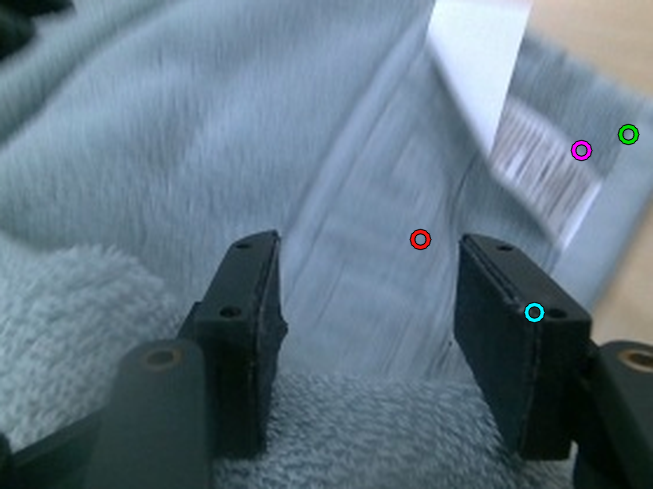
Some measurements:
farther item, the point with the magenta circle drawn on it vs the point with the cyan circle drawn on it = The point with the magenta circle drawn on it
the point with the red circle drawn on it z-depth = 16.7cm
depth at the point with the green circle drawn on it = 17.7cm
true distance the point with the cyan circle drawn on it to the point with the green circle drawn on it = 13.7cm
